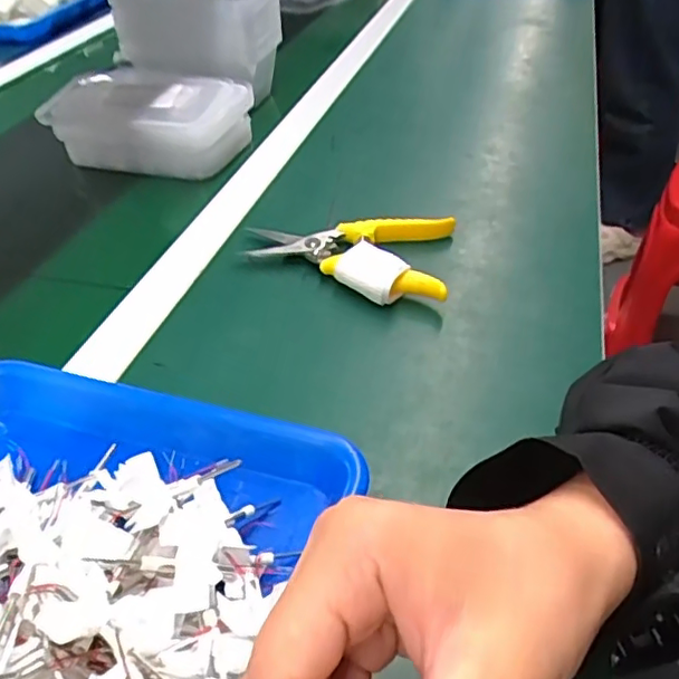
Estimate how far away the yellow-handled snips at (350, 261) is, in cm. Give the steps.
Edge pixels: (252, 231), (454, 231)
Real size ≈ 15.5 cm
Size in the image = 454 - 252 = 202 px
Focal length ≈ 640 px
Depth = focal length · real size / size in the image = 640 · 15.5 / 202 = 49.1 cm
